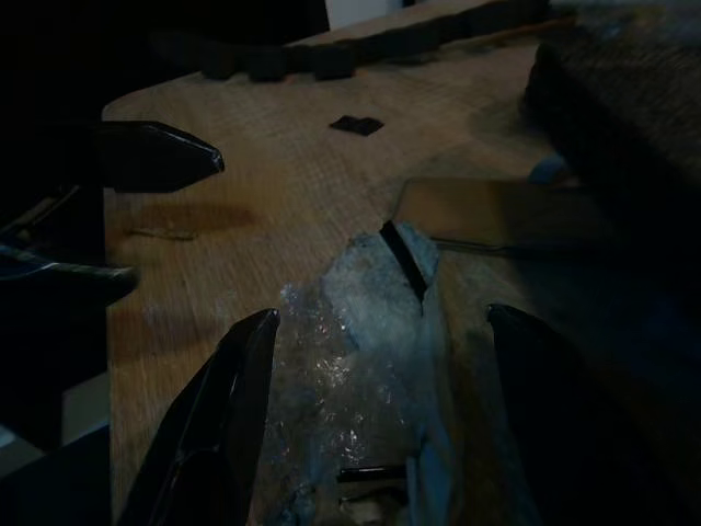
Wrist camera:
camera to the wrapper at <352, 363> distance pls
11.2 cm
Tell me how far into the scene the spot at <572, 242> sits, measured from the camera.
14.3 cm
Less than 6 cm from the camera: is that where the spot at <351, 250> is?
no
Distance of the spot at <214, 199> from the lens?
21.6 cm
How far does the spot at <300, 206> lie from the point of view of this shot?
19.9 cm
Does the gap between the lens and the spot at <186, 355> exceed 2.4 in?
yes
